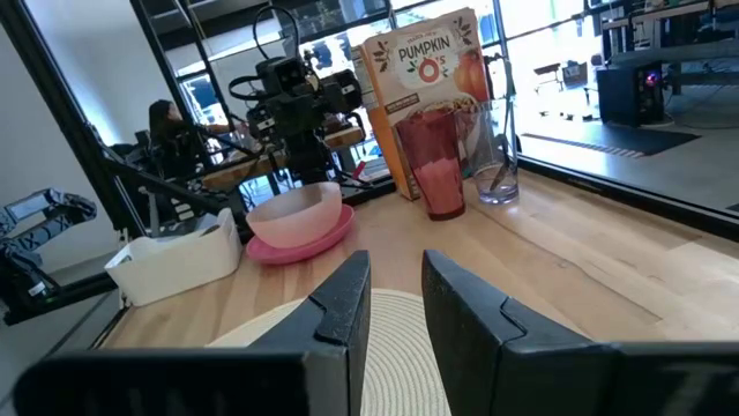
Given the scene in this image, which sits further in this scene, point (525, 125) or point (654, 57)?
point (525, 125)

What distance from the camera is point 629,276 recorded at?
0.346 m

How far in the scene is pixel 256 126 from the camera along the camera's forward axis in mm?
544

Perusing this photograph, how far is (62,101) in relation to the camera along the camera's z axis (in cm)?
63.8

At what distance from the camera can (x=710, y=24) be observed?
2.656 metres

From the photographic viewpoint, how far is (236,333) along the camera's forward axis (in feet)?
1.478

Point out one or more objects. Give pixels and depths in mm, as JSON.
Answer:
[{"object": "spoon", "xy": [498, 173], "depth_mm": 558}]

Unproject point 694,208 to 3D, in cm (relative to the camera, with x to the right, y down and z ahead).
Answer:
(34.0, 0.0, 38.4)

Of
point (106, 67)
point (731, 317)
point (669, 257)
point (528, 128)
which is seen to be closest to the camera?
point (731, 317)

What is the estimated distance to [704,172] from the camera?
2088mm

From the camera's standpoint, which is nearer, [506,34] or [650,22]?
[650,22]

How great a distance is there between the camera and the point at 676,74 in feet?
9.984

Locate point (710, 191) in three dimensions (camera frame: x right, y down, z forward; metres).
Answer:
(1.774, -0.088, 1.908)

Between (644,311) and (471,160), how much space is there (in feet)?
1.033

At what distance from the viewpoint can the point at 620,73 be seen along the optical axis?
3.036 metres

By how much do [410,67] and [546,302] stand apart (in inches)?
17.32

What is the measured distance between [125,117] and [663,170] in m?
4.228

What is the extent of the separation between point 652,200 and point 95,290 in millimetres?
999
